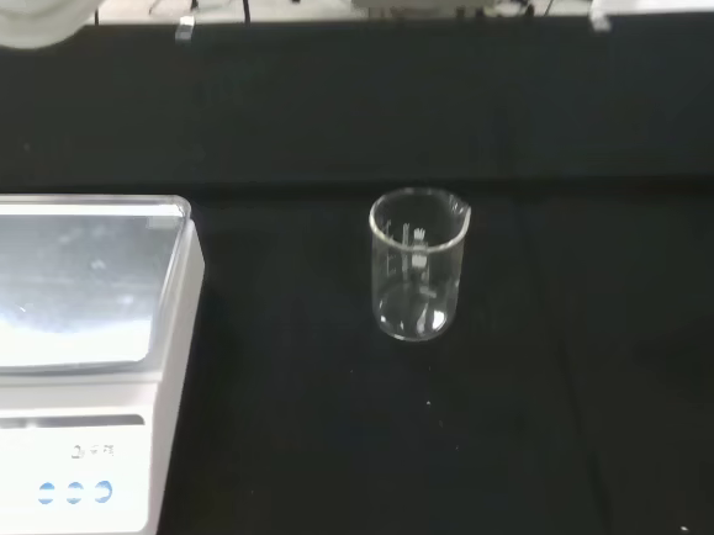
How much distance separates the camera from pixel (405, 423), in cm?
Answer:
Roughly 50.6 centimetres from the viewpoint.
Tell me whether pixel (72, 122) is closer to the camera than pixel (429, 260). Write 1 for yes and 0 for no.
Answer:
0
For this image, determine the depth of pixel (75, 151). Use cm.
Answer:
The camera is 71.2 centimetres from pixel (75, 151).
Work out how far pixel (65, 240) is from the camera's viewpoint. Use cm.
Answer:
53.3 centimetres.
